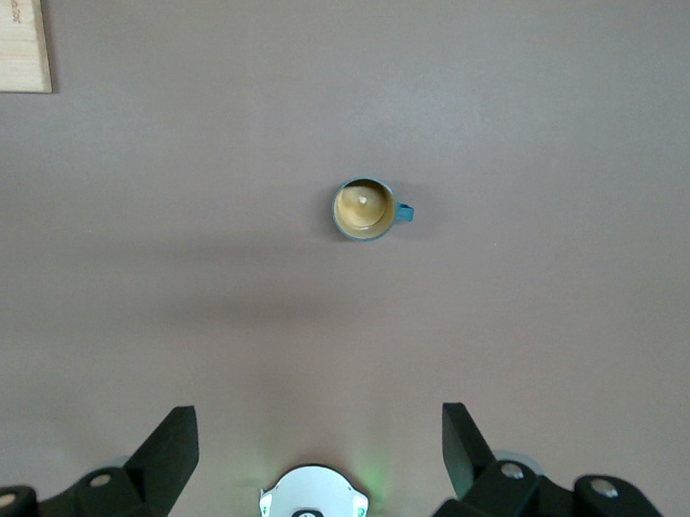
Q1. Quick one: depth of the spot at (346, 154)?
A1. approx. 0.605 m

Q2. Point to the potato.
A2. I can't see the potato here.

Q3. Please tell me the depth of the spot at (127, 94) as seen from the camera.
A3. approx. 0.590 m

Q4. How far from the camera would you say the cup is?
A4. approx. 0.618 m

